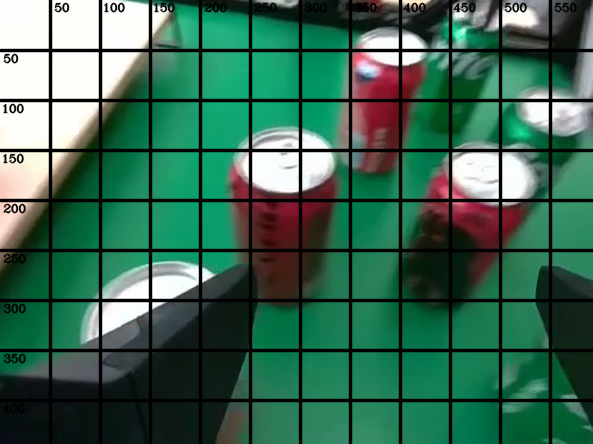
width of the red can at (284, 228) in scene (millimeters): 58
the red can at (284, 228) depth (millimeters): 246
